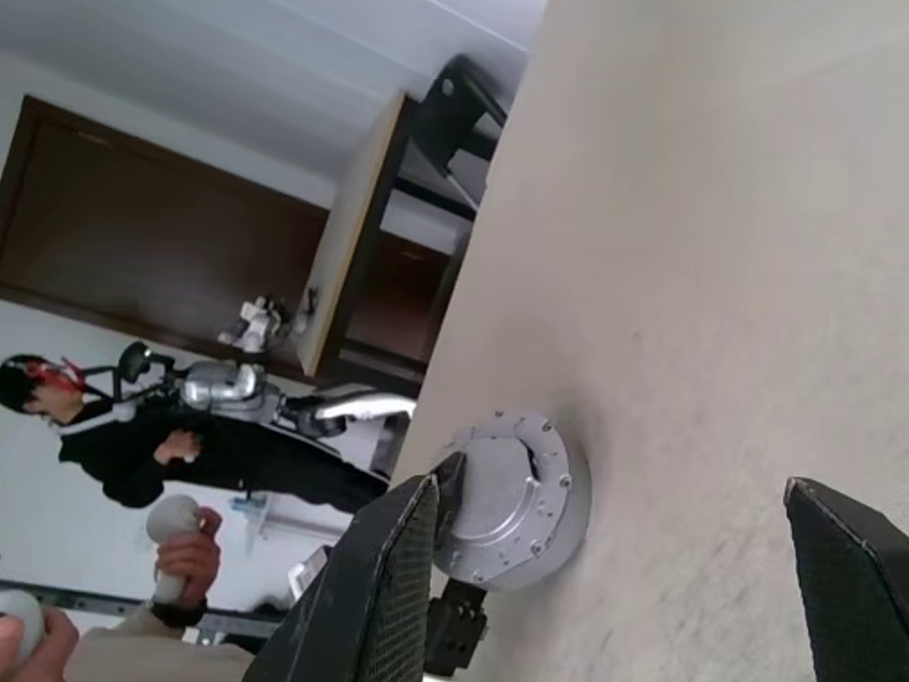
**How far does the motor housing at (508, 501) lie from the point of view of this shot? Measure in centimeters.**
35.2 cm.

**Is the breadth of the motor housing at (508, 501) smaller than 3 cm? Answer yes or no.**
No.

